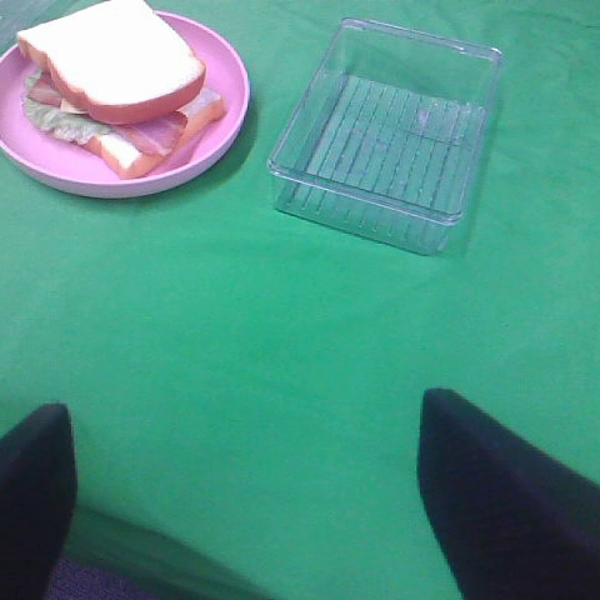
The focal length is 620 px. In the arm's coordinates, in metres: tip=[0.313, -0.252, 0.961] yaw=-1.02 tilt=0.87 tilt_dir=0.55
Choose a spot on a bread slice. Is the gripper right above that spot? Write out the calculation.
Bread slice: pixel (116, 61)
Where the gripper would land: (225, 559)
Offset right in the picture ≈ -0.082 m
Offset up in the picture ≈ 0.340 m
Picture right, in the arm's axes = (cos(yaw), sin(yaw)) = (cos(-1.02), sin(-1.02)) = (0.523, -0.852)
Picture up, in the arm's axes = (-sin(yaw), cos(yaw)) = (0.852, 0.523)
Move = offset right * picture right + offset up * picture up = -0.082 * (0.523, -0.852) + 0.340 * (0.852, 0.523) = (0.247, 0.248) m
New position = tip + move = (0.313, -0.252) + (0.247, 0.248) = (0.560, -0.004) m
Length of the move = sqrt(0.247^2 + 0.248^2) = 0.350 m
Lined up (within 0.02 m)? 0.350 >= 0.02, so no
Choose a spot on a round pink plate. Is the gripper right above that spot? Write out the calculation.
Round pink plate: pixel (66, 168)
Where the gripper would land: (225, 559)
Offset right in the picture ≈ -0.120 m
Offset up in the picture ≈ 0.274 m
Picture right, in the arm's axes = (cos(yaw), sin(yaw)) = (cos(-1.02), sin(-1.02)) = (0.523, -0.852)
Picture up, in the arm's axes = (-sin(yaw), cos(yaw)) = (0.852, 0.523)
Move = offset right * picture right + offset up * picture up = -0.120 * (0.523, -0.852) + 0.274 * (0.852, 0.523) = (0.171, 0.246) m
New position = tip + move = (0.313, -0.252) + (0.171, 0.246) = (0.484, -0.006) m
Length of the move = sqrt(0.171^2 + 0.246^2) = 0.300 m
Lined up (within 0.02 m)? 0.300 >= 0.02, so no
